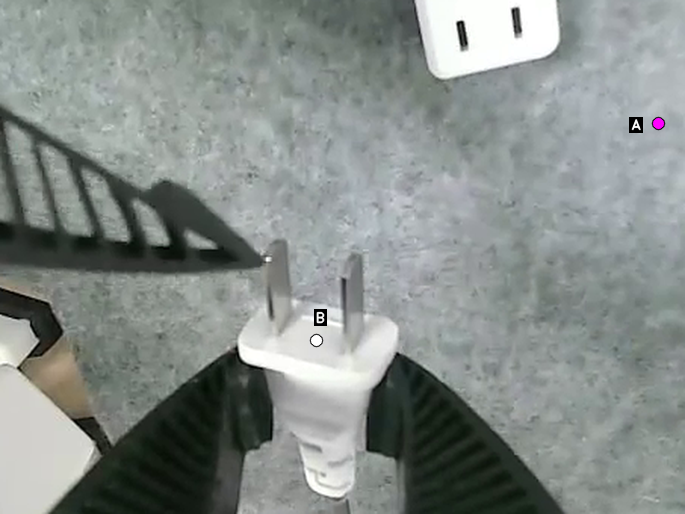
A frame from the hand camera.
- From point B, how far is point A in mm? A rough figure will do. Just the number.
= 116
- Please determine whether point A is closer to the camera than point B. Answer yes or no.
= no
